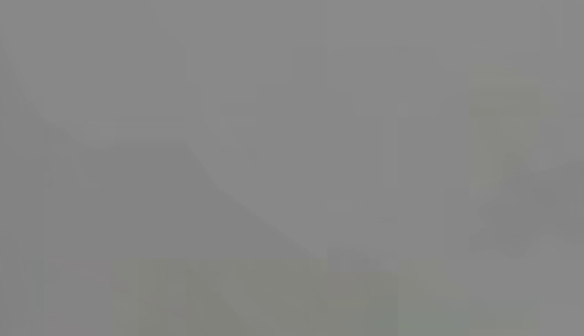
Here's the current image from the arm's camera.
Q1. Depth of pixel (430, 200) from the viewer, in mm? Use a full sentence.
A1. From where the picture was taken, pixel (430, 200) is about 654mm away.

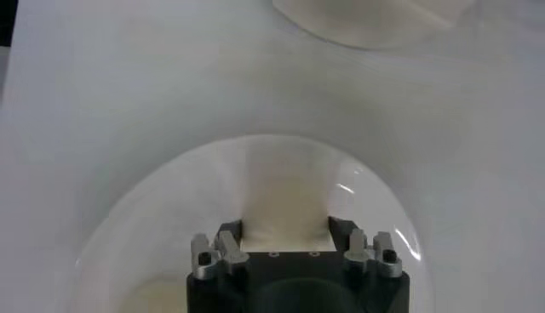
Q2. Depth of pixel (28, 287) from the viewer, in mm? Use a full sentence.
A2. From where the picture was taken, pixel (28, 287) is about 205mm away.

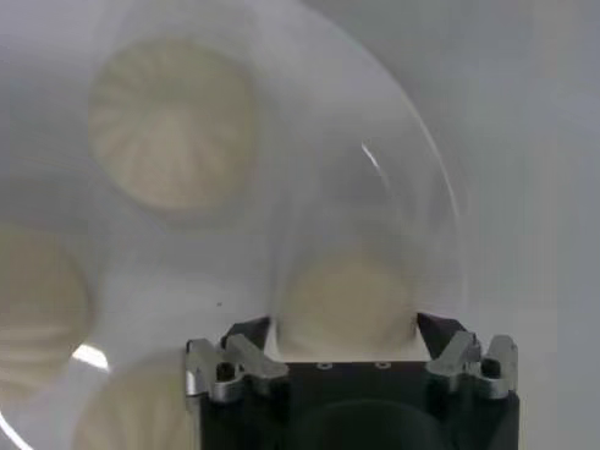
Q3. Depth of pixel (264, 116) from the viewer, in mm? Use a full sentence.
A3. From where the picture was taken, pixel (264, 116) is about 220mm away.

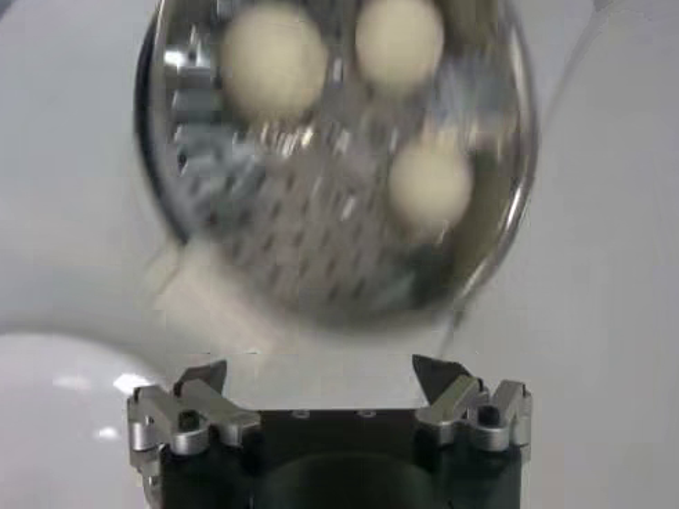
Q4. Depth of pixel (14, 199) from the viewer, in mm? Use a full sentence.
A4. From where the picture was taken, pixel (14, 199) is about 372mm away.

